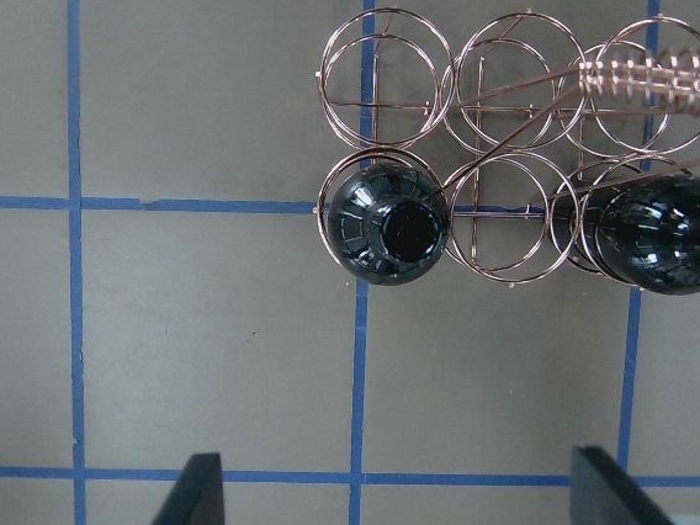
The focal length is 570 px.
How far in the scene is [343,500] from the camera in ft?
1.685

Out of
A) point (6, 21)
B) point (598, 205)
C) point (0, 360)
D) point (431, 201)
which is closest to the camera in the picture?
point (431, 201)

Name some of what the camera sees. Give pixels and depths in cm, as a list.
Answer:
- basket [508, 79]: 47.2 cm

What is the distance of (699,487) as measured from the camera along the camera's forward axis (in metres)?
0.515

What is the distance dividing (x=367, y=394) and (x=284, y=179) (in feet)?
0.658

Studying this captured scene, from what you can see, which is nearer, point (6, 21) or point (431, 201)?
point (431, 201)

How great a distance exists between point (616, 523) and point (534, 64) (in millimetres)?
424

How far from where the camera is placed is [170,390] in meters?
0.500

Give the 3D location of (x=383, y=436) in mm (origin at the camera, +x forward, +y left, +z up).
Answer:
(507, -30, -154)

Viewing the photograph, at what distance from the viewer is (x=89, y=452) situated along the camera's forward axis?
0.506 meters

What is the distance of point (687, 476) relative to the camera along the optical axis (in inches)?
20.22

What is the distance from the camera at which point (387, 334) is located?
496 millimetres

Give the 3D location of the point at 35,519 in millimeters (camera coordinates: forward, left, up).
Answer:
(513, 281, -229)

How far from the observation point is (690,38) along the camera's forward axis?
46.9 cm

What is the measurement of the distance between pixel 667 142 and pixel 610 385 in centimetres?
21.6

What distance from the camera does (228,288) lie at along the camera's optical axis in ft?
1.607

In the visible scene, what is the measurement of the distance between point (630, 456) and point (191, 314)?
408 millimetres
